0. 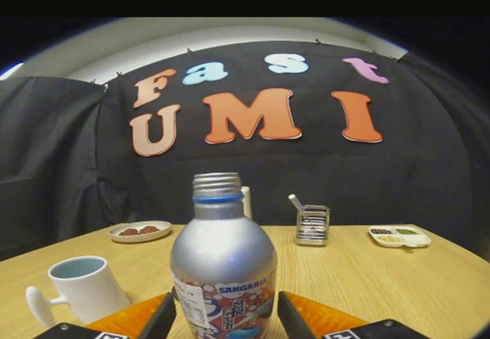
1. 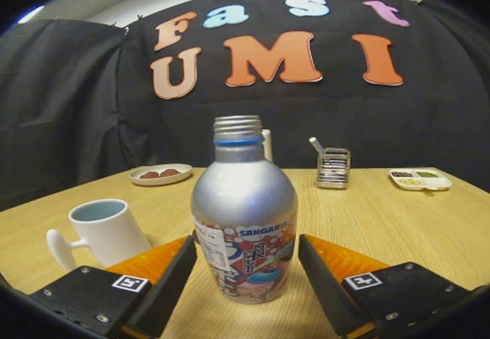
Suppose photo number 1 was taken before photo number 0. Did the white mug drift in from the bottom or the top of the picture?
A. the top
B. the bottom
A

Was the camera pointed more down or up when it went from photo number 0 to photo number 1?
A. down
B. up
A

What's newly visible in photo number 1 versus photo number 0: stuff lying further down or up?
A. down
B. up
A

